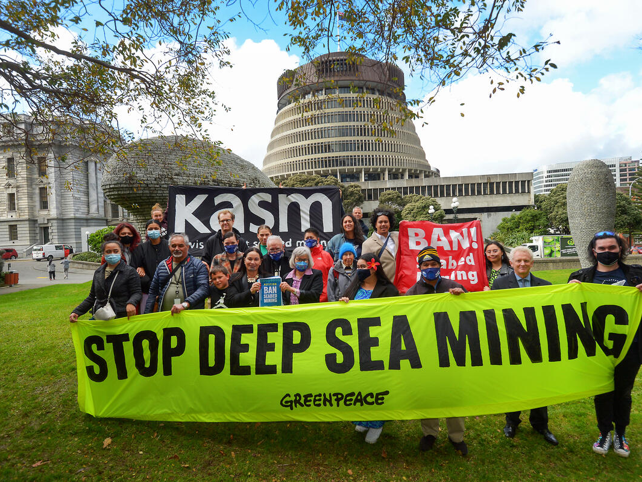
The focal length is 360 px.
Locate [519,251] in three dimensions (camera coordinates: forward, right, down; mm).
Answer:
(3969, 2261, 124)

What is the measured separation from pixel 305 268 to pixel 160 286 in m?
1.84

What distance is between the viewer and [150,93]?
23.8 ft

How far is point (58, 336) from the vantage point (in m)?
7.74

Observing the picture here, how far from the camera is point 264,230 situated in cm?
579

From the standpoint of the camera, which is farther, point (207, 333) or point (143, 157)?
point (143, 157)

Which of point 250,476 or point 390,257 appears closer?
point 250,476

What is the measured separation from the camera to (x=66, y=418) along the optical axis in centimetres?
451

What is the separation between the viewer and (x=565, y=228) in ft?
152

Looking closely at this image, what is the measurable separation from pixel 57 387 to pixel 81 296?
32.1 feet

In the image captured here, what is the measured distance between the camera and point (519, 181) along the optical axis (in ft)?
232

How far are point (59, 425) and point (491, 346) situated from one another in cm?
505

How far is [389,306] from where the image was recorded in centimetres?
380

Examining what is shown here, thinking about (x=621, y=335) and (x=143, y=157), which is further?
(x=143, y=157)

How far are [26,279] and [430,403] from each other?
99.5 feet

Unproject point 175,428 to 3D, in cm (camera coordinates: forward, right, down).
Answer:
(420, -169, 218)

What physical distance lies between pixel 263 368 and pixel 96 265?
29.5 m

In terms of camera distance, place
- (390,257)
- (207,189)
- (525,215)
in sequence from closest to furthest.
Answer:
(390,257)
(207,189)
(525,215)

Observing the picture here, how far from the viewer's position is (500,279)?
3988 millimetres

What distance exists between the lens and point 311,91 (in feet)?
27.8

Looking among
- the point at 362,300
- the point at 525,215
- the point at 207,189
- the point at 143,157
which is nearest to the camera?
the point at 362,300

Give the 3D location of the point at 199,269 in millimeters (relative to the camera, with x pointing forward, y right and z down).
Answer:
(4497, -1513, 354)

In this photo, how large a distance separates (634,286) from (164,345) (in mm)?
4994
